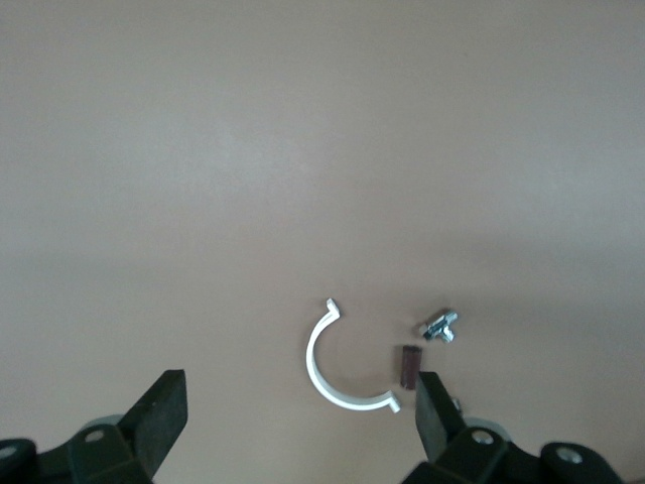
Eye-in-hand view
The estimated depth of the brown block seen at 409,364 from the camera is 58.0 centimeters.
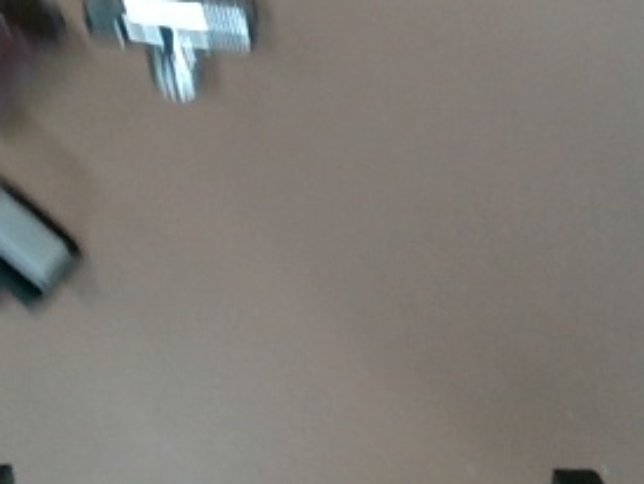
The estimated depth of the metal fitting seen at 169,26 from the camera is 30.9 centimeters.
